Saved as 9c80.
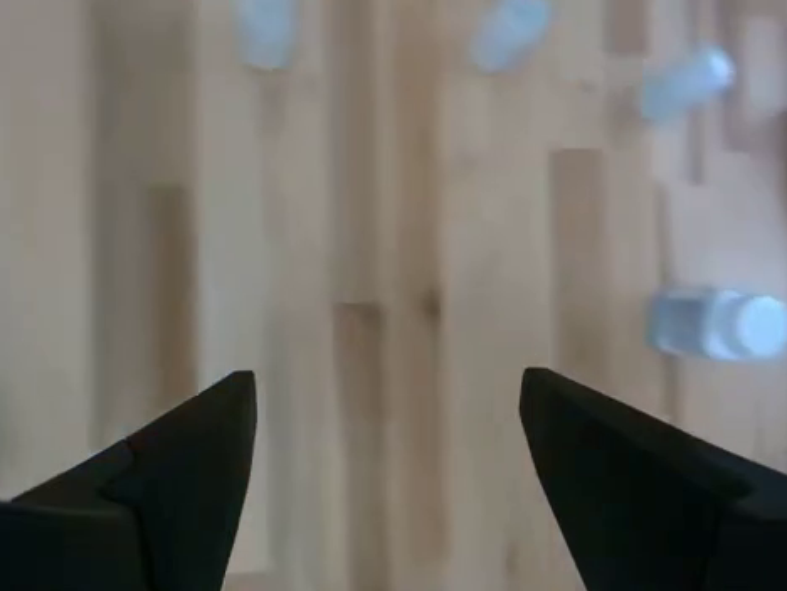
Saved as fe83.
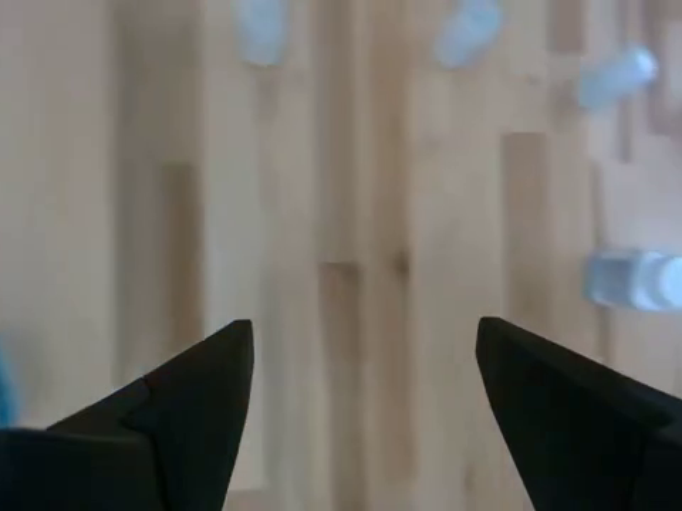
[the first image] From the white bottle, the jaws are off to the left as seen in the photo.
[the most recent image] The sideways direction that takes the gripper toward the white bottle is right.
